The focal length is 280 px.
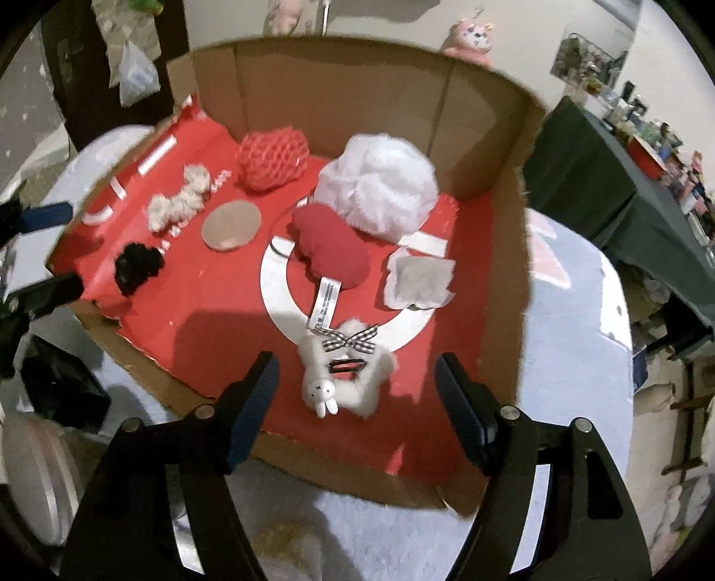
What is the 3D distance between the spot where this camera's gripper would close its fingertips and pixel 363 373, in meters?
0.03

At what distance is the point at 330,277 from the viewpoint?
0.18 m

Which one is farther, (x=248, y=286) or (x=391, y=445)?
(x=248, y=286)

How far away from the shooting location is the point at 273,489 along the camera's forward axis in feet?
0.43

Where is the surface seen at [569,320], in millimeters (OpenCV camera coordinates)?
(200, 33, 200)

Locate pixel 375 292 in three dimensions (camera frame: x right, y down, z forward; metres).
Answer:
(0.015, 0.005, 0.200)

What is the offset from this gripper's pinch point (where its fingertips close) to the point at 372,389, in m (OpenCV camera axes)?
(0.010, 0.025, 0.026)

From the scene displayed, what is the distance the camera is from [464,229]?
9.17 inches

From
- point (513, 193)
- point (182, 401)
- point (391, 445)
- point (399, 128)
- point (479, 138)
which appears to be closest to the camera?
point (182, 401)

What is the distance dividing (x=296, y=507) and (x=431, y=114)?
30.9cm

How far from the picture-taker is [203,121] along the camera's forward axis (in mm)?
256

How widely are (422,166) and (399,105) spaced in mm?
70

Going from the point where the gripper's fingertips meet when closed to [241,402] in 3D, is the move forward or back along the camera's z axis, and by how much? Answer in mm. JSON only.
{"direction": "back", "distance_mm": 51}

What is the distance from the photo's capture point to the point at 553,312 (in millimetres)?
203

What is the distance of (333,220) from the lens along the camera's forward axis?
18.9cm

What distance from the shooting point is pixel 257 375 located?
93 mm

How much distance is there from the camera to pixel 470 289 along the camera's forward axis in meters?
0.19

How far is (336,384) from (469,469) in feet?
0.29

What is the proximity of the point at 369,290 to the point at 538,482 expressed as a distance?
8.04 inches

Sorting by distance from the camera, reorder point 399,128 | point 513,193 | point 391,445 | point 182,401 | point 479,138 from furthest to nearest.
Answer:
point 399,128 > point 479,138 > point 513,193 > point 391,445 > point 182,401

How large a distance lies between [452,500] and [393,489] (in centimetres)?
3.1

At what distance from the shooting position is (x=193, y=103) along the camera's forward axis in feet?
0.76

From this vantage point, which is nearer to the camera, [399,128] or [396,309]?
[396,309]

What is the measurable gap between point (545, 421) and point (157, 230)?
36.0 centimetres

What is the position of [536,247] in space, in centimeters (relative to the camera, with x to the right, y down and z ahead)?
(18.7, -3.8, 23.8)

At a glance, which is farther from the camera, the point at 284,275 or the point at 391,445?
the point at 284,275

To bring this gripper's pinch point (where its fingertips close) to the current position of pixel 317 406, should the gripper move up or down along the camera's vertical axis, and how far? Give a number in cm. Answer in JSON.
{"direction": "down", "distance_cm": 3.2}
